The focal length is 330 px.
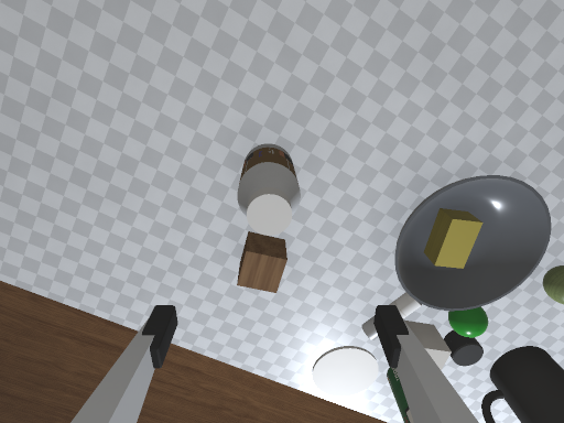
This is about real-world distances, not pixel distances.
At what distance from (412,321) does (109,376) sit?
387 mm

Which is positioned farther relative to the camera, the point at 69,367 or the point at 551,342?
the point at 69,367

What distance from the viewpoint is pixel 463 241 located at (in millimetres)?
325

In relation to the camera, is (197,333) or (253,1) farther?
(197,333)

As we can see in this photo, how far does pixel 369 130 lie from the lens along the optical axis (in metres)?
0.31

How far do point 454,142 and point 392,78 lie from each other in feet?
0.29

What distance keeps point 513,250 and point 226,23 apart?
0.35 m

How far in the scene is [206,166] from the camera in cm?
31.4

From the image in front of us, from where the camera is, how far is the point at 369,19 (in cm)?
27.0

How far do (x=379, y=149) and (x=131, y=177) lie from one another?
0.23 m

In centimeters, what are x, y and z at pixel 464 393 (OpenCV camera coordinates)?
(25.1, 25.1, 46.0)

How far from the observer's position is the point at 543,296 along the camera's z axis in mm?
396

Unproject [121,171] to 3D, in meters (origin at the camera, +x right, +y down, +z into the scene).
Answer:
(-0.150, -0.038, 0.313)

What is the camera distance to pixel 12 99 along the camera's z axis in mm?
283

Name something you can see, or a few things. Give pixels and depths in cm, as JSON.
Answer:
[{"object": "cylinder", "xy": [464, 348], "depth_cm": 38.9}, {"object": "cube", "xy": [262, 262], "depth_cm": 31.4}, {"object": "block", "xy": [452, 238], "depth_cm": 32.3}, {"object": "ball", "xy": [468, 322], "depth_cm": 36.1}, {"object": "bottle", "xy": [269, 190], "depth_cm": 22.0}, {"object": "bowl", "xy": [492, 252], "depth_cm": 35.5}]

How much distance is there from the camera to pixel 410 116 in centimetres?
30.3

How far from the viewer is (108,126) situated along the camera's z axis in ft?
0.97

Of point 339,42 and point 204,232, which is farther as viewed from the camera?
point 204,232
